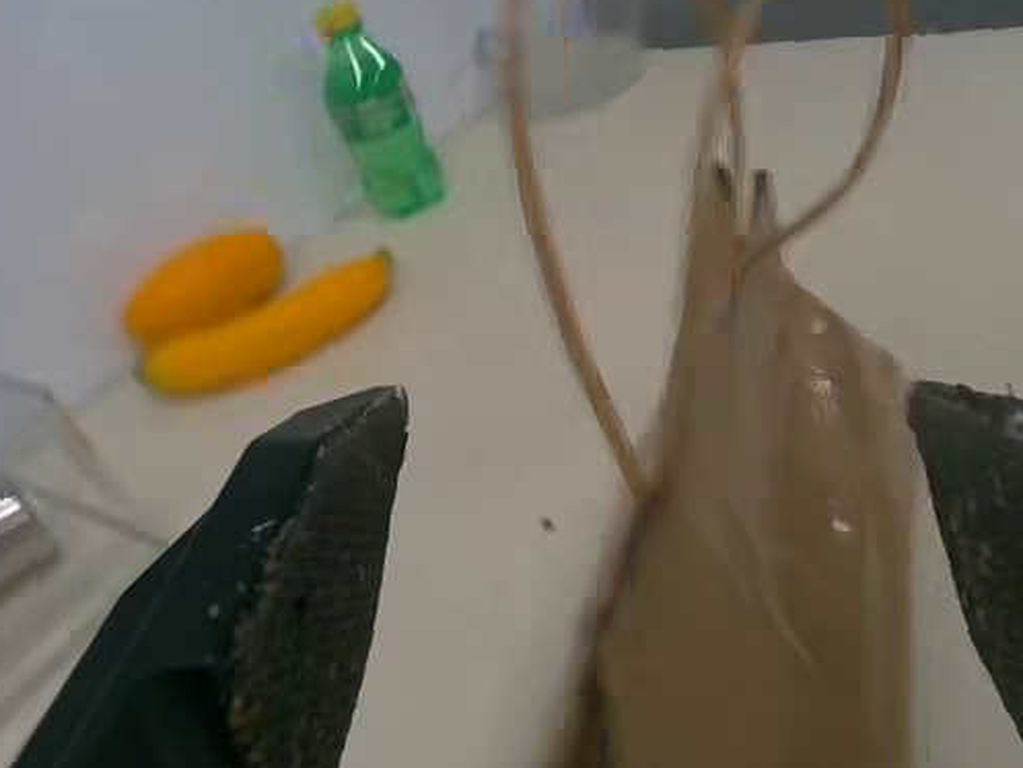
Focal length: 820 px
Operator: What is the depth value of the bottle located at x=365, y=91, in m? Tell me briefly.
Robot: 0.581 m, roughly.
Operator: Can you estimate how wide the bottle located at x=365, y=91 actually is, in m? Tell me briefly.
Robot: 0.059 m or so.
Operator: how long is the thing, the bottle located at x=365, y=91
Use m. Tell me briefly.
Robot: It measures roughly 0.159 m.
